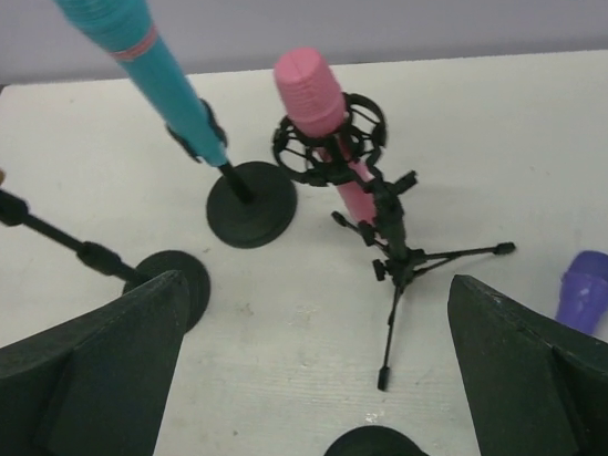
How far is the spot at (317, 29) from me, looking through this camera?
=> Close to 62.9 cm.
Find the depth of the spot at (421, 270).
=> Close to 49.7 cm.
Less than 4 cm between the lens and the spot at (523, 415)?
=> no
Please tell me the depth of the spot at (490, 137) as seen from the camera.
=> It's about 55.7 cm away.
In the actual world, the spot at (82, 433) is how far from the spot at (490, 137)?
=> Approximately 55.6 cm.
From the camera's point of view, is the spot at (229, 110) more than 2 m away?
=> no
